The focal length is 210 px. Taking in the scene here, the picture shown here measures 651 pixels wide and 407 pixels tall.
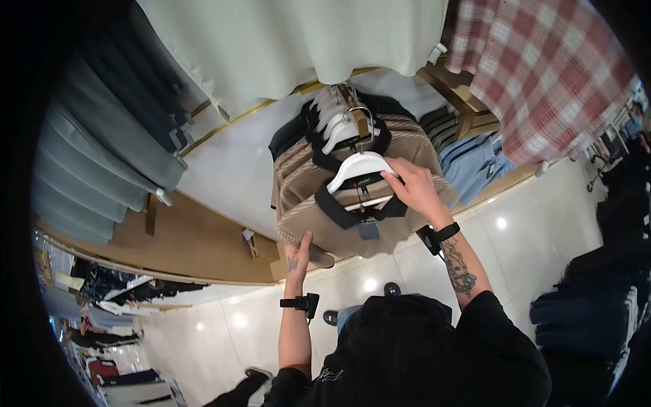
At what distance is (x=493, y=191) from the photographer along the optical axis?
1.618m

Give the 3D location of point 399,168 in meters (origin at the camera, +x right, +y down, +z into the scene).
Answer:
(0.101, -0.085, 0.404)

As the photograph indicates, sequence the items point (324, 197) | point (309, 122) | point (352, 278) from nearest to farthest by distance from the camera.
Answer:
point (324, 197), point (309, 122), point (352, 278)

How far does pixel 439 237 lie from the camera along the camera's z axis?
0.407 meters

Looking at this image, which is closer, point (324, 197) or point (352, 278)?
point (324, 197)

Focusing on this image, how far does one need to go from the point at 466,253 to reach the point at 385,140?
1.073 ft

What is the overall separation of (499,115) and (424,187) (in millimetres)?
226

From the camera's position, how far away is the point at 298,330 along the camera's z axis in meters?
0.420

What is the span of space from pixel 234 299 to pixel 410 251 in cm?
153.1

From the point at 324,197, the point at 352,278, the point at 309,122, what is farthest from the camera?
the point at 352,278

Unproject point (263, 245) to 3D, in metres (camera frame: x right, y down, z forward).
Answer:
(-0.601, 0.245, 1.366)

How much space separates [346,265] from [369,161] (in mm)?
1149

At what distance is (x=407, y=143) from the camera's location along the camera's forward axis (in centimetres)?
55.7

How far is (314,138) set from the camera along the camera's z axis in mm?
498

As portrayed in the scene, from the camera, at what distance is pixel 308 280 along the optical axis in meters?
1.503

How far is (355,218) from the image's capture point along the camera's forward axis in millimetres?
482

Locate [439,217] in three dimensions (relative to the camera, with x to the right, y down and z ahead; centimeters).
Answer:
(18.5, 1.4, 39.6)

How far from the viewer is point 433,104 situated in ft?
2.344

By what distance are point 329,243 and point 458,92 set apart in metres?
0.558

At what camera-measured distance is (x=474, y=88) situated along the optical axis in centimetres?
32.0

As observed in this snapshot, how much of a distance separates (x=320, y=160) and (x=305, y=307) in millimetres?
368
